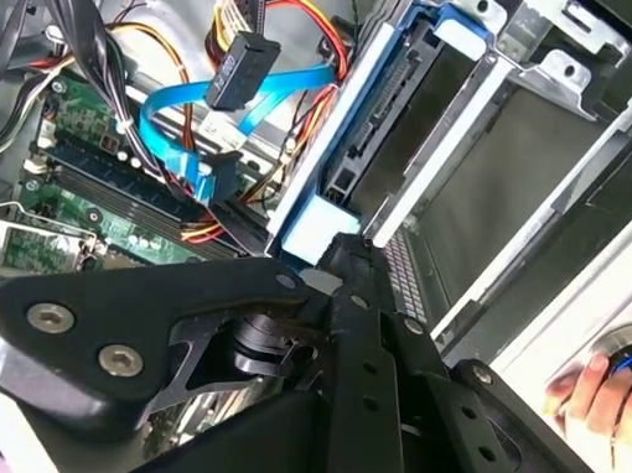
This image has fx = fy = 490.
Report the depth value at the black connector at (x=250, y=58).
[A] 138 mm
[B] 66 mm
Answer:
[A] 138 mm
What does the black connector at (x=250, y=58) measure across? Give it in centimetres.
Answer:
1.3 cm
